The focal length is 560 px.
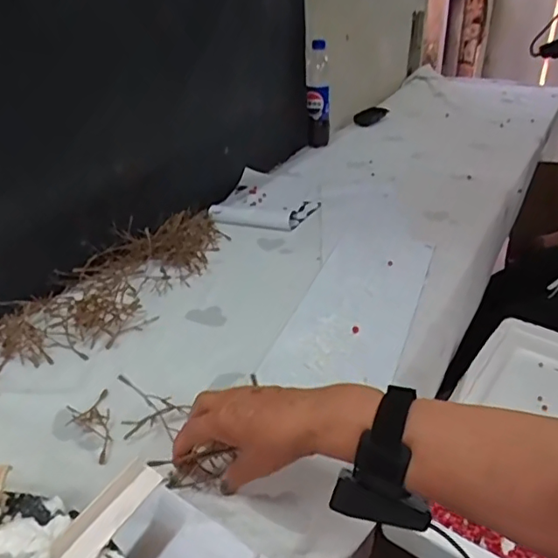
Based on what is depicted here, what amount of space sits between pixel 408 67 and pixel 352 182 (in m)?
0.795

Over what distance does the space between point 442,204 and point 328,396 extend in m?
0.699

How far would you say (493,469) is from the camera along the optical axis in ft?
1.109

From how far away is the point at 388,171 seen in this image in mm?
1109

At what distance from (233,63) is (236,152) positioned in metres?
0.161

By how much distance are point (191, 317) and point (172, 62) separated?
445 millimetres

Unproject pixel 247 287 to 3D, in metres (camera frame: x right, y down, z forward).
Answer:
(-0.045, 0.012, 0.783)

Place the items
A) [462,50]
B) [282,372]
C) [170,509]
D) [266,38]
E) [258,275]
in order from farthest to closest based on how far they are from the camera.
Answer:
[462,50]
[266,38]
[258,275]
[282,372]
[170,509]

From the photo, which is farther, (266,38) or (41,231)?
(266,38)

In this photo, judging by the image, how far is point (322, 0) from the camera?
50.18 inches

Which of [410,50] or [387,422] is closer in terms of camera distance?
[387,422]

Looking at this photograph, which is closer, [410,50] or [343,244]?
[343,244]

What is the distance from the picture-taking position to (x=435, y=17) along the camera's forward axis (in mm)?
2394

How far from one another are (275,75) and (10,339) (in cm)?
71.9

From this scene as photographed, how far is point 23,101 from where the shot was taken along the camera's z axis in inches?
28.97

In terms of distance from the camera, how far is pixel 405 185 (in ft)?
3.497

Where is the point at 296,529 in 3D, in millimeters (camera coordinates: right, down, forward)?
(14, 197, 442)

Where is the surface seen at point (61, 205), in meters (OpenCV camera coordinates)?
(-0.304, -0.103, 0.784)

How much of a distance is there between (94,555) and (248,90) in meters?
0.887

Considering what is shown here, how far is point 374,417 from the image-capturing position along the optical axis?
1.288 feet

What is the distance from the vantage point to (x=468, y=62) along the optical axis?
2505mm

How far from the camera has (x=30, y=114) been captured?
742 millimetres

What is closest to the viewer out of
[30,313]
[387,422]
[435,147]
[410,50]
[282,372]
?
[387,422]
